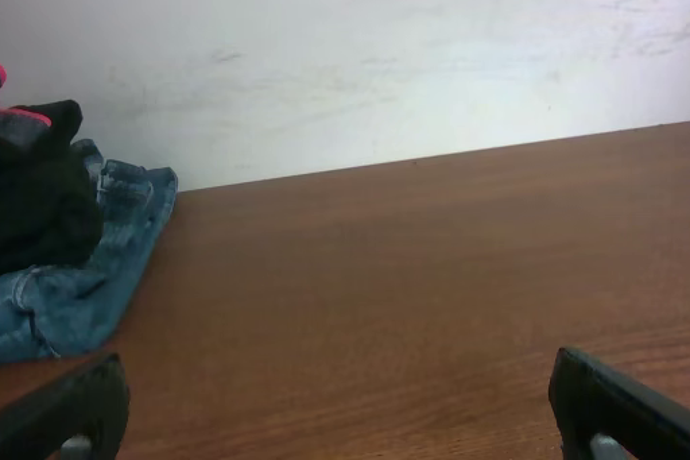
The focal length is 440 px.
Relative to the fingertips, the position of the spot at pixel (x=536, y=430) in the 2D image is lower.
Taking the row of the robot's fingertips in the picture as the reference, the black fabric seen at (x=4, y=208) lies above it.
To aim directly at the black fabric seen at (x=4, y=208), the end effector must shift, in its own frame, down.
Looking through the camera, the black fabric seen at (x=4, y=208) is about 34.7 cm away.
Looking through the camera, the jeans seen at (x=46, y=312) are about 33.1 cm away.
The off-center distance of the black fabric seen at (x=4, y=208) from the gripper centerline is 27.1 cm to the left.
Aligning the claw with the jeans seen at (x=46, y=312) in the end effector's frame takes 22.7 cm to the left and 13.7 cm down.
